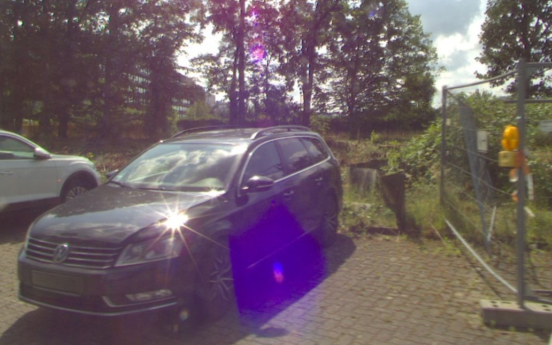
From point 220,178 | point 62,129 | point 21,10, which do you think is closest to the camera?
point 220,178

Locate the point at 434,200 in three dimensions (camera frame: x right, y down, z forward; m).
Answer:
(2.38, 0.39, 8.03)

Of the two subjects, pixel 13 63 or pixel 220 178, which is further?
pixel 13 63

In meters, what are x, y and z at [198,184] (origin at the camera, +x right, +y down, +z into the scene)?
(-0.95, 0.14, 6.45)

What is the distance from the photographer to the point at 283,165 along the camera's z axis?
575 cm

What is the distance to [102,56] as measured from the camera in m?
46.9

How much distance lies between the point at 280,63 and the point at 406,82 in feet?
39.2

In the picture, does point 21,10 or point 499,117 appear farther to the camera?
point 21,10

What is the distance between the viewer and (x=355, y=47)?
4576 centimetres

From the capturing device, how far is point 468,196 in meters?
8.89

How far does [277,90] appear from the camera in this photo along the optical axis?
165 feet

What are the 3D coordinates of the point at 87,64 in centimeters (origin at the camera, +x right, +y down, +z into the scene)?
(-2056, -1134, 5623)

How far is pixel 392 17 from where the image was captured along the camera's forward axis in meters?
48.8

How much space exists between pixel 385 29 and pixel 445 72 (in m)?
6.87

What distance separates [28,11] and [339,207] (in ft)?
159

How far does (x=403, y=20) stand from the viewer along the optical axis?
47.6 m

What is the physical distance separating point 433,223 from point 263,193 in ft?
11.3

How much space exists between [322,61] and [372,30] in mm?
5678

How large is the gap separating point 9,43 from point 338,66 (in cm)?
3124

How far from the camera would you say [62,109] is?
5207 cm

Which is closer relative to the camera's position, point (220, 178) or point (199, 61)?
point (220, 178)

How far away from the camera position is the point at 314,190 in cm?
623

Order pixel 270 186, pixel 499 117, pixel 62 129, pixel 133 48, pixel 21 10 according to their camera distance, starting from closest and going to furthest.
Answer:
pixel 270 186, pixel 499 117, pixel 21 10, pixel 62 129, pixel 133 48
